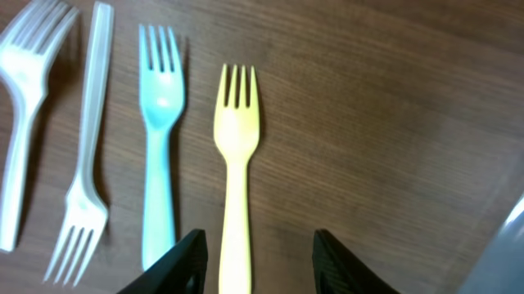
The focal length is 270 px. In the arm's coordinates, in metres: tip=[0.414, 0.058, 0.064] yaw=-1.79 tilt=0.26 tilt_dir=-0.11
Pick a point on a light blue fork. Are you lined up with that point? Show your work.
Light blue fork: at (162, 100)
Where the gripper would land: (264, 178)
Gap right in the image ≈ -0.060 m
Gap up in the image ≈ 0.047 m
Image right, in the arm's axes = (cos(yaw), sin(yaw)) = (cos(-1.79), sin(-1.79)) = (-0.217, -0.976)
Image up, in the arm's axes = (-sin(yaw), cos(yaw)) = (0.976, -0.217)
Move = gap right * image right + gap up * image up = -0.060 * (-0.217, -0.976) + 0.047 * (0.976, -0.217) = (0.059, 0.048) m
Target = tip + move = (0.414, 0.058) + (0.059, 0.048) = (0.473, 0.106) m
Distance to move = sqrt(0.059^2 + 0.048^2) = 0.076 m
Lined up (within 0.02 m)? 0.076 >= 0.02, so no
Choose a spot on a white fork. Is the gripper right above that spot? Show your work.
White fork: at (33, 36)
Where the gripper would land: (264, 178)
Gap right in the image ≈ -0.123 m
Gap up in the image ≈ 0.080 m
Image right, in the arm's axes = (cos(yaw), sin(yaw)) = (cos(-1.79), sin(-1.79)) = (-0.217, -0.976)
Image up, in the arm's axes = (-sin(yaw), cos(yaw)) = (0.976, -0.217)
Move = gap right * image right + gap up * image up = -0.123 * (-0.217, -0.976) + 0.080 * (0.976, -0.217) = (0.105, 0.103) m
Target = tip + move = (0.414, 0.058) + (0.105, 0.103) = (0.519, 0.161) m
Distance to move = sqrt(0.105^2 + 0.103^2) = 0.147 m
Lined up (within 0.02 m)? 0.147 >= 0.02, so no
